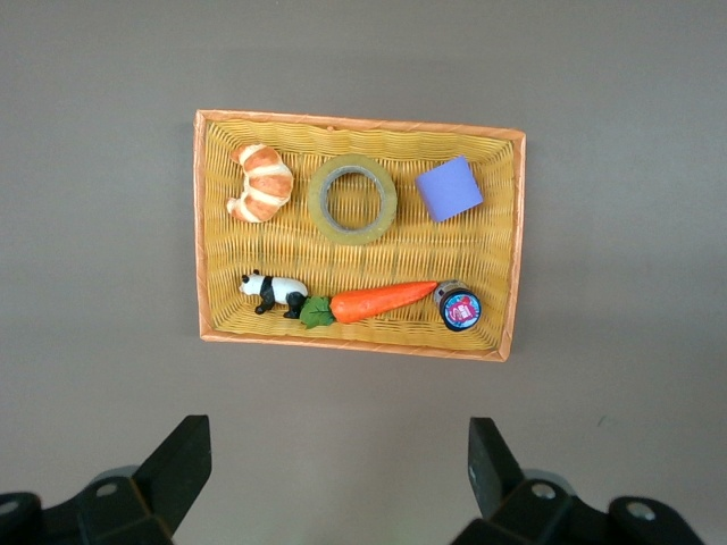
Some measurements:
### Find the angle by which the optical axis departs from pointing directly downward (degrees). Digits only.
8

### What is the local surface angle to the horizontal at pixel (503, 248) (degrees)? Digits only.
67

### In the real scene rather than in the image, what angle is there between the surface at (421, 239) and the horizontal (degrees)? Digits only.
2

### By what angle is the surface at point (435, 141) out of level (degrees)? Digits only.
63

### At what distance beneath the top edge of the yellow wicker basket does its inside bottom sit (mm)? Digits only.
60

